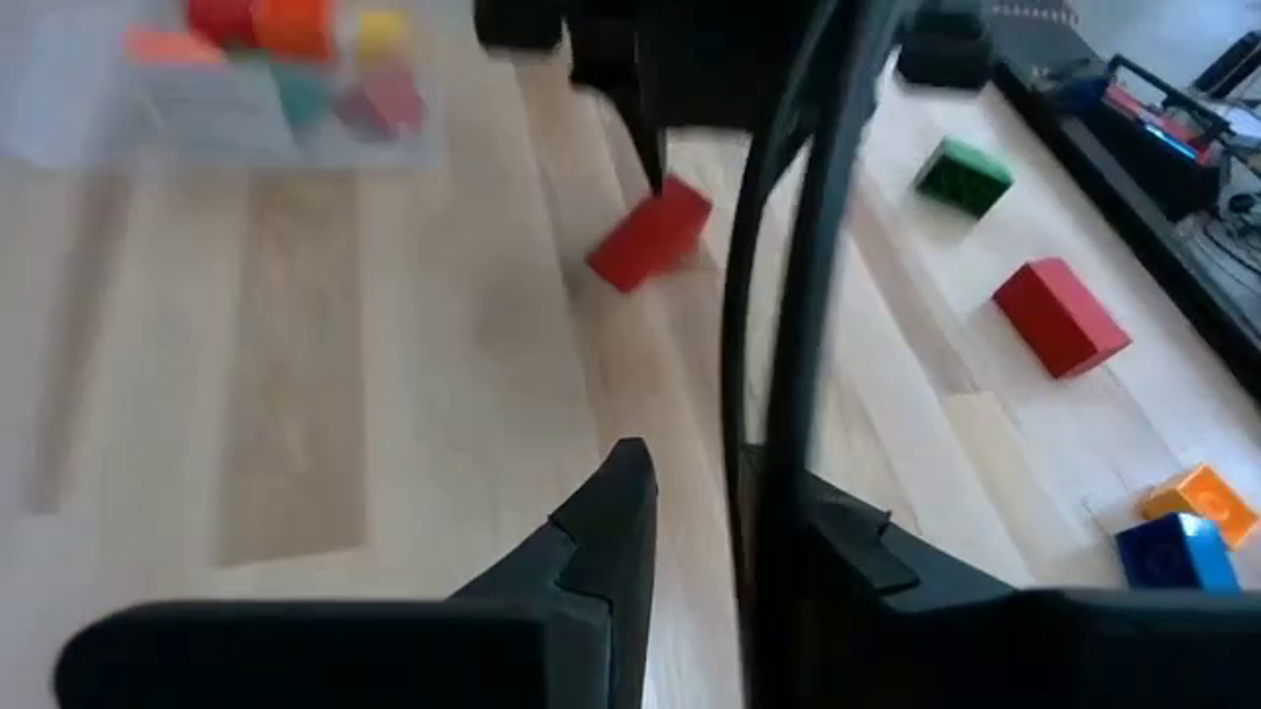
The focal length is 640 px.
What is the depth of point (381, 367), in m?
0.255
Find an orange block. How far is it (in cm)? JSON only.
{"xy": [1196, 493], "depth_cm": 29.3}
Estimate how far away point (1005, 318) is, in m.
0.367
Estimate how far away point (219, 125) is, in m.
0.271
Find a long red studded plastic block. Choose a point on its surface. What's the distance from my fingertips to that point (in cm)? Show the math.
Where the fingertips would meet: at (702, 466), depth ≈ 10.9 cm
Long red studded plastic block: at (1066, 325), depth ≈ 33.6 cm
Forward = object depth - fingertip depth = 33.6 - 10.9 = 22.7 cm
Right of the fingertips ≈ 21.5 cm
Down from the fingertips ≈ -3.5 cm
Distance = √(forward² + right² + down²) = √(22.7² + 21.5² + (-3.5)²) = 31.5 cm
